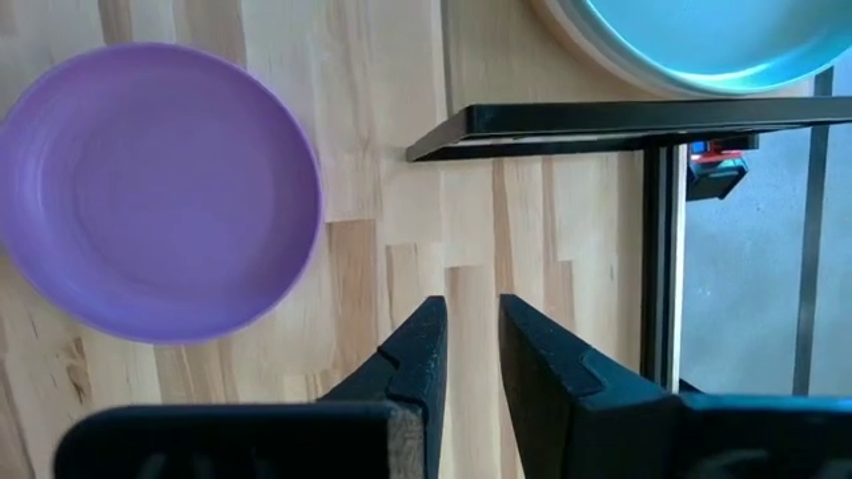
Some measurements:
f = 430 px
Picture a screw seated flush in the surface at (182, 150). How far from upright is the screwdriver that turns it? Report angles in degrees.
About 2 deg.
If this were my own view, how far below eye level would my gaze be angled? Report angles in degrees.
About 76 deg.
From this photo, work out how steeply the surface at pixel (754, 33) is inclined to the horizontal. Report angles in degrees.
About 9 deg.
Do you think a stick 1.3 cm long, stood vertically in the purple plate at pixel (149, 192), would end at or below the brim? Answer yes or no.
Yes.
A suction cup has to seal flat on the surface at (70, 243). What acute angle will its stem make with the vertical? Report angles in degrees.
About 26 deg.
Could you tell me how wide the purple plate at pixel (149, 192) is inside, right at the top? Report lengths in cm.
About 18.7 cm.
